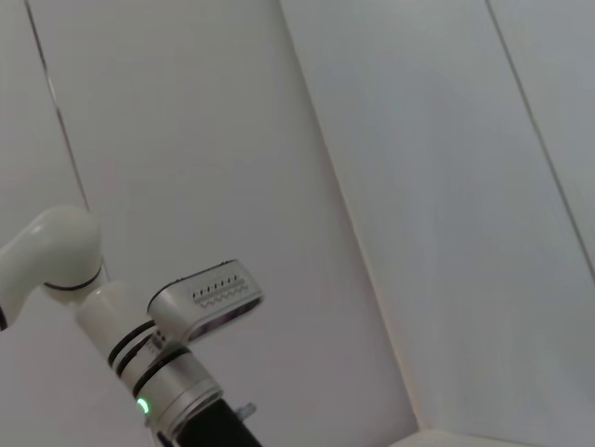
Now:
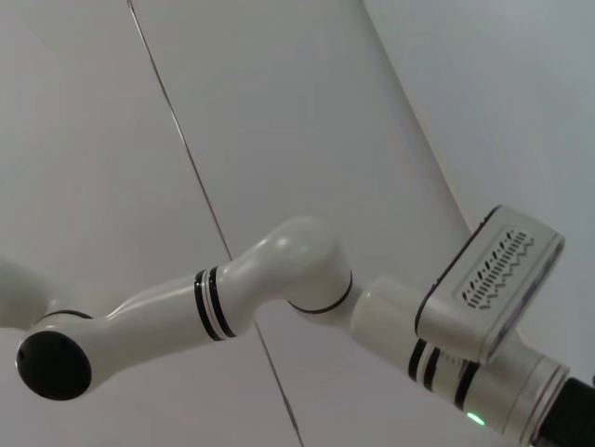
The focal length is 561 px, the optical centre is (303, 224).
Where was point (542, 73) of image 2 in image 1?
[428, 85]
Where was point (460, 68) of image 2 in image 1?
[353, 69]
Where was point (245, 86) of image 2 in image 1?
[125, 55]
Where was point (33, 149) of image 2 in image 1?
out of view
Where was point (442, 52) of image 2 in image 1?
[337, 50]
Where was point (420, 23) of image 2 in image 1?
[319, 17]
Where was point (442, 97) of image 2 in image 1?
[334, 96]
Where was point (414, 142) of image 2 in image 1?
[302, 139]
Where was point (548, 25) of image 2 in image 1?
[439, 38]
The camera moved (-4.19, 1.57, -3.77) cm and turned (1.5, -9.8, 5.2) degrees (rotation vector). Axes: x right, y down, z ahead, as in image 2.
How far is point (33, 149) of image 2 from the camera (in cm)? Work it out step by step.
Same point in image 1: out of view, so can't triangulate
Estimated depth ≈ 82.8 cm
